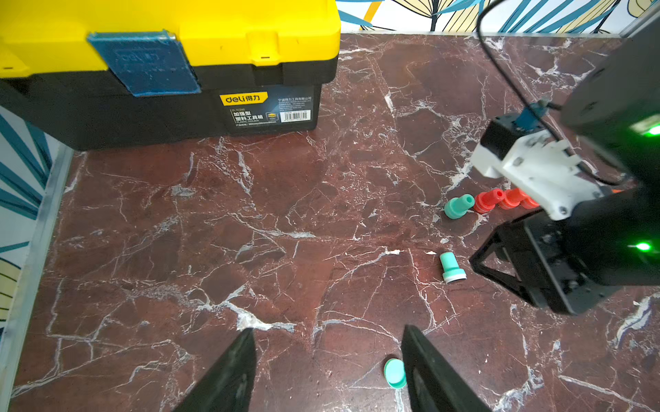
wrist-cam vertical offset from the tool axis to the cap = Down 19.1 cm
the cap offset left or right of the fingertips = Right 7.5 cm
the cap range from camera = 26.3 cm
